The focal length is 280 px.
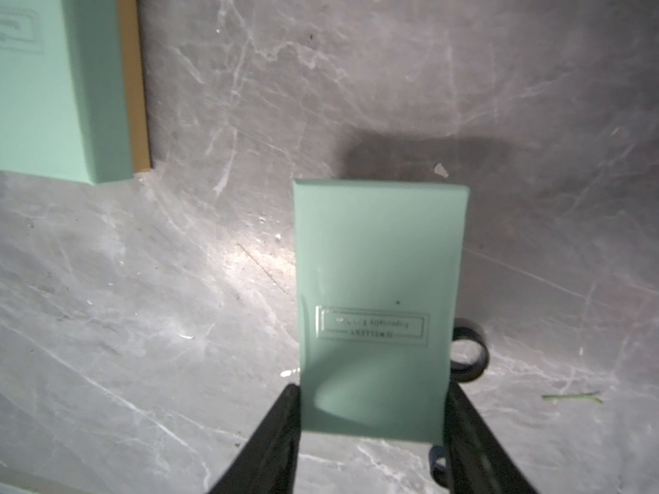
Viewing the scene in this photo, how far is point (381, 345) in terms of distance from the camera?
8.3 centimetres

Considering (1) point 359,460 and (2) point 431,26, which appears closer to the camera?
(2) point 431,26

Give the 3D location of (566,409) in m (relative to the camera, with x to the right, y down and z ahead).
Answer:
(0.112, 0.072, 0.119)

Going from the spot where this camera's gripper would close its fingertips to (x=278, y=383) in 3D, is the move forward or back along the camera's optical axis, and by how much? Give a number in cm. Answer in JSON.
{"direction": "forward", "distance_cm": 5.0}

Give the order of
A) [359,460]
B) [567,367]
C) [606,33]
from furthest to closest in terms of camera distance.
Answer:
1. [359,460]
2. [567,367]
3. [606,33]

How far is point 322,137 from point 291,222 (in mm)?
35

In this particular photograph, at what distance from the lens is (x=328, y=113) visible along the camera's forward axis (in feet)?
0.343

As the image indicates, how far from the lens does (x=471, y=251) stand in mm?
108

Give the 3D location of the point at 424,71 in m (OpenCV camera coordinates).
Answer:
(0.034, -0.058, 0.094)

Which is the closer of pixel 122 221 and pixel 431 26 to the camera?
pixel 431 26

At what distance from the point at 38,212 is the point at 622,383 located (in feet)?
0.894

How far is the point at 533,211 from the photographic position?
99 millimetres

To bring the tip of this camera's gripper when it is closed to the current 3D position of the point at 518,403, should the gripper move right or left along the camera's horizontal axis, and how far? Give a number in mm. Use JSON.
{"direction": "right", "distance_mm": 77}

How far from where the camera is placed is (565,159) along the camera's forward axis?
0.092 m

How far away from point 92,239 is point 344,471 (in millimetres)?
166

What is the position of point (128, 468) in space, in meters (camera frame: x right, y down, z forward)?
(-0.117, 0.122, 0.183)

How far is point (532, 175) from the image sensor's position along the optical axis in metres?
0.096

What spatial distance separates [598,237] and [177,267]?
0.587 feet

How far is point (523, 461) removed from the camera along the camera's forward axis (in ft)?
0.432

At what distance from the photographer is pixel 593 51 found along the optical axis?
8.2cm

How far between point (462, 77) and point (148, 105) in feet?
0.393

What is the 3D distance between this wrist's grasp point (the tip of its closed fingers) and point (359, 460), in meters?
0.080

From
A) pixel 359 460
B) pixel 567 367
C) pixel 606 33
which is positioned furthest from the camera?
pixel 359 460

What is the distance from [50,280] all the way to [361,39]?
17.5cm

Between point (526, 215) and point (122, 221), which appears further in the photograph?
point (122, 221)

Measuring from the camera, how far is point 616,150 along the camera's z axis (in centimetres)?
8.8

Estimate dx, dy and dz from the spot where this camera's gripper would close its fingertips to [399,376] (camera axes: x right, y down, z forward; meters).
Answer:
(0.010, -0.011, -0.011)
